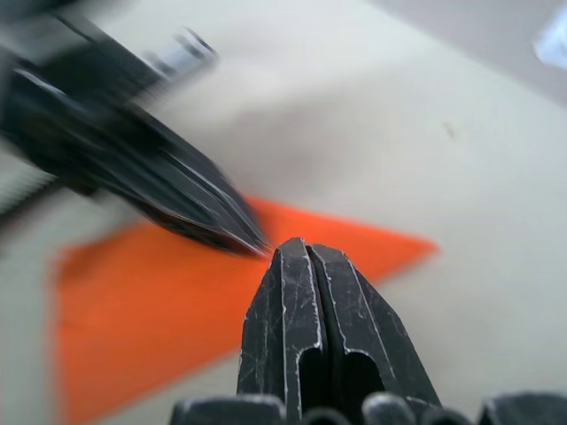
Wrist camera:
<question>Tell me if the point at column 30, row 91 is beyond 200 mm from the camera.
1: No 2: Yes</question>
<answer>1: No</answer>
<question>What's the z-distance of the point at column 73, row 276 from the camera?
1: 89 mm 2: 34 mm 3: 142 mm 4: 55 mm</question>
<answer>3: 142 mm</answer>
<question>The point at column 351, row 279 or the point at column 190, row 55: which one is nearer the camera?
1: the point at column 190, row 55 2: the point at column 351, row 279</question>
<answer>2: the point at column 351, row 279</answer>
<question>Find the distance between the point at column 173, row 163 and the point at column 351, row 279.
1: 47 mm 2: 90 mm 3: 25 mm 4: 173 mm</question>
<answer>2: 90 mm</answer>
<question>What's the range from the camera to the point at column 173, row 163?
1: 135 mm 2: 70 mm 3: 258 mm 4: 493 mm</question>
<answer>1: 135 mm</answer>
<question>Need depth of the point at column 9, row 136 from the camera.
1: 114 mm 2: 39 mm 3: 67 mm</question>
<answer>1: 114 mm</answer>
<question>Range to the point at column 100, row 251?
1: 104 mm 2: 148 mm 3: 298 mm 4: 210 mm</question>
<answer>2: 148 mm</answer>
